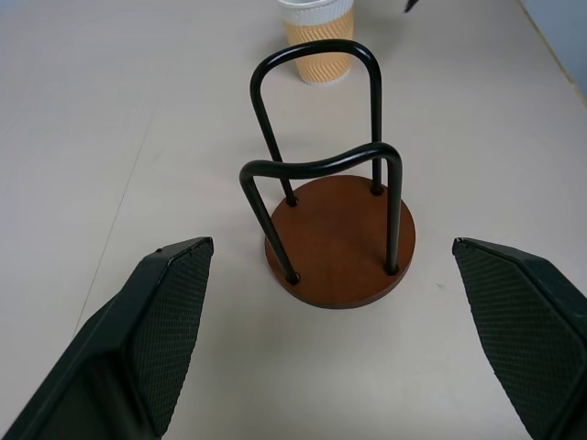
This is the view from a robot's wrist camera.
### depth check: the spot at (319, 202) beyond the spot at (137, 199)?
no

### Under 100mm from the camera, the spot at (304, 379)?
no

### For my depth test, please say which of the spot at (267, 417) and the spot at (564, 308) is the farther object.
the spot at (267, 417)

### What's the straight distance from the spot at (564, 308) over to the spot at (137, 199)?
335mm

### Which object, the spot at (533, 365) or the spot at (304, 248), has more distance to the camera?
the spot at (304, 248)

